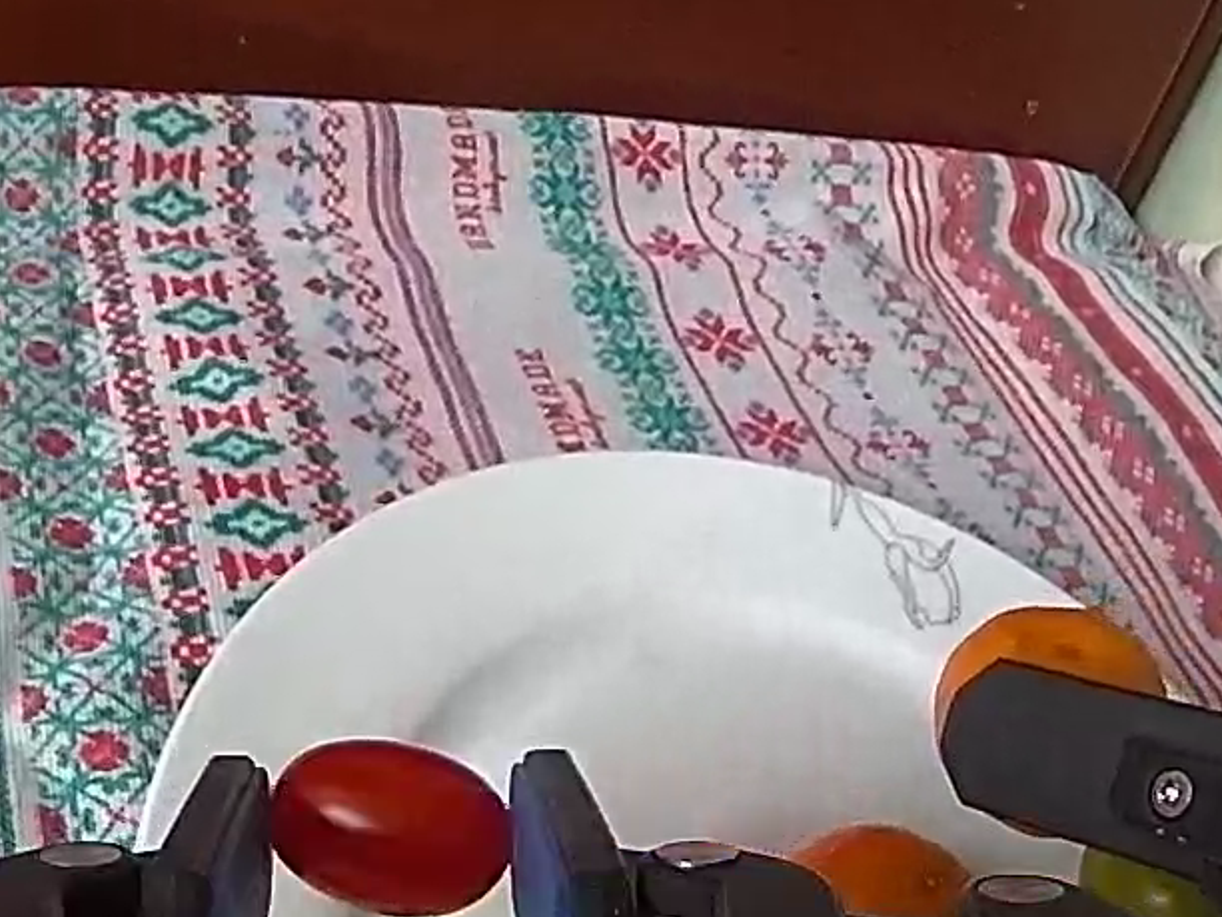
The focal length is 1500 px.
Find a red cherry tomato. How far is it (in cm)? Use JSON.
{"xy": [382, 824], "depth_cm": 14.0}
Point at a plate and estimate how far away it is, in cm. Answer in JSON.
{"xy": [725, 636], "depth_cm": 25.6}
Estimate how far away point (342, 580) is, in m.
0.233
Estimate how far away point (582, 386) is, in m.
0.304
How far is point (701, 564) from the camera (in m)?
0.262
